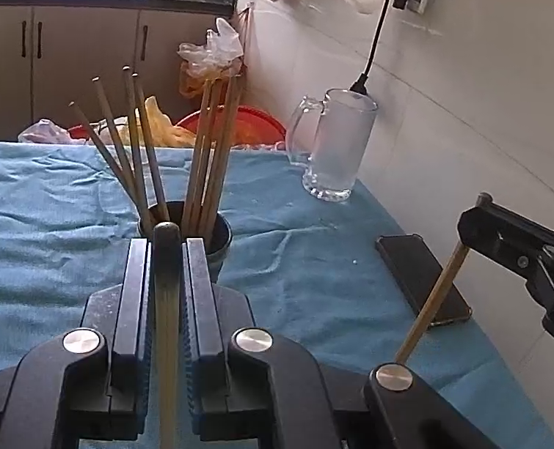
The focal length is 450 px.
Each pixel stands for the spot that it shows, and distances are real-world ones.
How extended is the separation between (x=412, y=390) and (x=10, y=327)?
0.384 metres

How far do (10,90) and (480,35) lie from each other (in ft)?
4.758

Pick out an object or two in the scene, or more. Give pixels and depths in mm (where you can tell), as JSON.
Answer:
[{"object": "dark cup", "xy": [216, 237]}, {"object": "clear glass mug", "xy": [336, 146]}, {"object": "single wooden chopstick", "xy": [167, 351]}, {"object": "black phone", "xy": [420, 277], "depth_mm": 567}]

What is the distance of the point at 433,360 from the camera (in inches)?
18.38

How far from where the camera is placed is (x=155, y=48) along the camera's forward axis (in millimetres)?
1445

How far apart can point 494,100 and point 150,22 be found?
1194 millimetres

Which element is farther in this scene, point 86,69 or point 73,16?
point 86,69

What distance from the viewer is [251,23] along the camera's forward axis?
135.4 centimetres

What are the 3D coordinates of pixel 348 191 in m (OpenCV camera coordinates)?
(0.112, -0.048, 0.701)

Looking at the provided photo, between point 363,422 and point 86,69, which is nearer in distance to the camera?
point 363,422

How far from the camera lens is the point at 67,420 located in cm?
6.3

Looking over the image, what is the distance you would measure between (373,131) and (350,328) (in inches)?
20.06

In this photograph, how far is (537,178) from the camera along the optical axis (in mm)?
559

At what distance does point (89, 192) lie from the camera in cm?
54.7

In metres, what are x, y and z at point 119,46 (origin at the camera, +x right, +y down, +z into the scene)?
(-0.530, -0.606, 1.387)

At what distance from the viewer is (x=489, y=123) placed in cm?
62.7

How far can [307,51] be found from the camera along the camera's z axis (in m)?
1.077

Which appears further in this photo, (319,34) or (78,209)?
(319,34)
